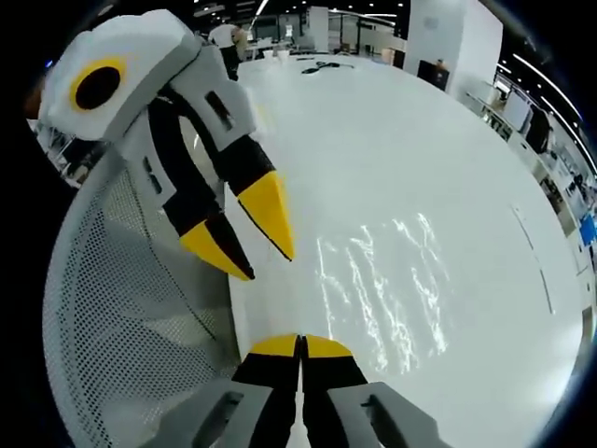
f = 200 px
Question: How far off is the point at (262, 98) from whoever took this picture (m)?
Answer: Estimated at 0.429 m.

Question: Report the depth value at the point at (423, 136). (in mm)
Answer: Roughly 330 mm from the viewpoint.

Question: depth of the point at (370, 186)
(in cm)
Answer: About 25.0 cm.

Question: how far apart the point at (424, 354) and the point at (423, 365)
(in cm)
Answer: That's roughly 1.2 cm.

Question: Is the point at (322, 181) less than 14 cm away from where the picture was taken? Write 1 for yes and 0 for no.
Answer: 0

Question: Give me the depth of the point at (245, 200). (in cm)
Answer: Approximately 9.3 cm.

